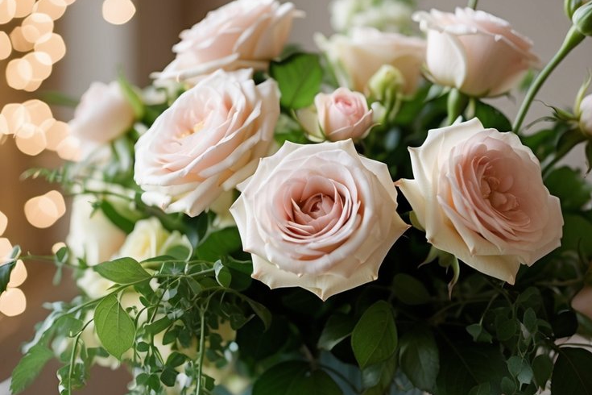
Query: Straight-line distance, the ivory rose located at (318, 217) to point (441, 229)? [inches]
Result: ~2.6 in
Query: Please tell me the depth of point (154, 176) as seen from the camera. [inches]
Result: ~33.8 in
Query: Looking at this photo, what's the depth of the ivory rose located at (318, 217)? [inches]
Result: ~32.3 in
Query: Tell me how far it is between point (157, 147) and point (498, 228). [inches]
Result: ~8.0 in
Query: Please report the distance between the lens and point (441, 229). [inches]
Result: ~32.3 in
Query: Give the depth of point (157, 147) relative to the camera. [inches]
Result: ~34.4 in
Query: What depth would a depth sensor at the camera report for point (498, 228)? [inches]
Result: ~32.1 in
